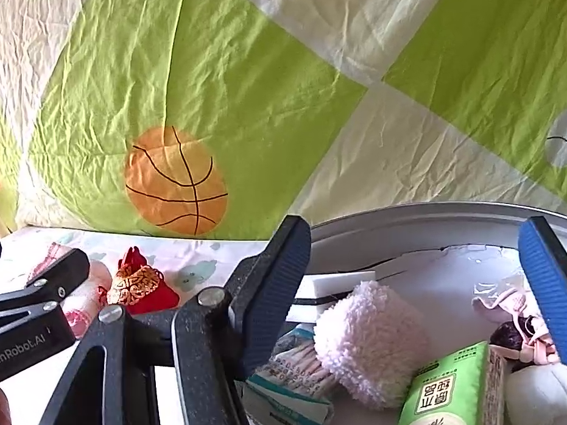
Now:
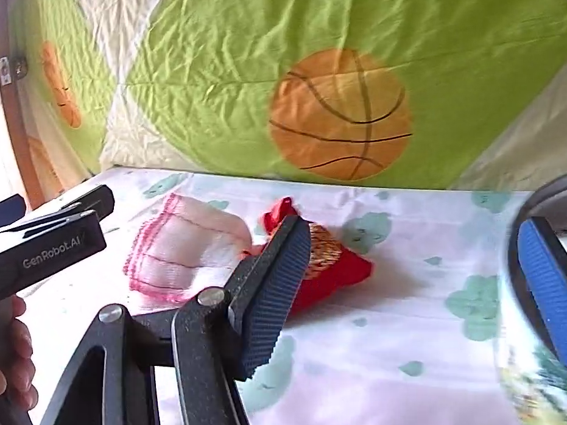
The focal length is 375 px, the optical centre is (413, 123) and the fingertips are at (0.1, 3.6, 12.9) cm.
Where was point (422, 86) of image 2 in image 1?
[224, 154]
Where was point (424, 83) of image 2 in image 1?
[225, 151]
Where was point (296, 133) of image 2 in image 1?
[144, 195]
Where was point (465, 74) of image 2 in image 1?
[255, 142]
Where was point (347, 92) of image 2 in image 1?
[172, 161]
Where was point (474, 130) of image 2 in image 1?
[277, 189]
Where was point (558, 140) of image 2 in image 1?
[352, 193]
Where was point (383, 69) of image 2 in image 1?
[195, 141]
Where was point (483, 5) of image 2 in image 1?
[260, 83]
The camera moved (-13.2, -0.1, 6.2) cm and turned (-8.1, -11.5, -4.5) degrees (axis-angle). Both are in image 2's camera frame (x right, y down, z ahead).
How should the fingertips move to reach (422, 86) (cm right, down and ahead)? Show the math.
Match in image 1: (224, 154)
Lens distortion: too large to triangulate
Depth ≈ 33.4 cm
Right of the camera = (x - centre x) · depth / focal length = (422 - 413) · 33.4 / 375 = 0.8 cm
Down from the camera = (y - centre y) · depth / focal length = (86 - 123) · 33.4 / 375 = -3.3 cm
From the fingertips = (right, down, depth) - fingertips = (0.8, -3.3, 33.4) - (0.1, 3.6, 12.9) = (0.7, -6.9, 20.5) cm
Is that point where the fingertips would close? no
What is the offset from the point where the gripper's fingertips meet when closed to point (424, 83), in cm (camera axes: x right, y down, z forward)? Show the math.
Match in image 1: (225, 151)
Lens distortion: too large to triangulate
Depth ≈ 33.2 cm
Right of the camera = (x - centre x) · depth / focal length = (424 - 413) · 33.2 / 375 = 1.0 cm
Down from the camera = (y - centre y) · depth / focal length = (83 - 123) · 33.2 / 375 = -3.5 cm
From the fingertips = (right, down, depth) - fingertips = (1.0, -3.5, 33.2) - (0.1, 3.6, 12.9) = (0.9, -7.1, 20.3) cm
Is that point where the fingertips would close? no
